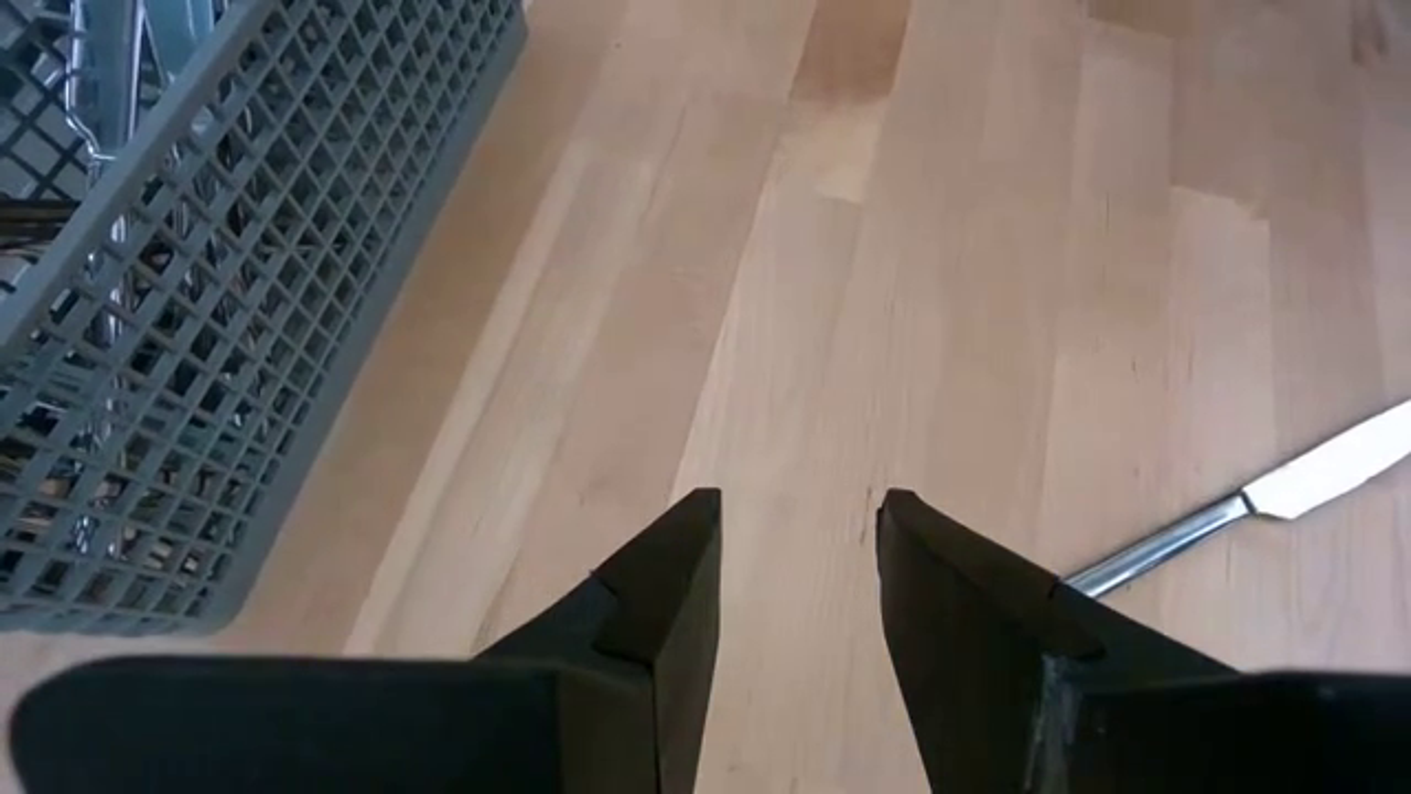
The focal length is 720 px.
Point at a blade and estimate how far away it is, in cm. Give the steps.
Location: (1330, 470)
Edges: (1325, 444), (1350, 491)
Span in the image = sqrt((1350 - 1325)^2 + (491 - 444)^2) = 53 px
Real span: about 2.0 cm
Distance from the camera = focal length * real span / span in the image = 720 * 2.0 / 53 = 27.2 cm
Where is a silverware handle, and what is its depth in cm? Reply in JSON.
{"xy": [1158, 548], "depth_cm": 27.1}
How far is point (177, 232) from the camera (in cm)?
18.3
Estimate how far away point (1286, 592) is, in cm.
27.0
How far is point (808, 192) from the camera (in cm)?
32.7
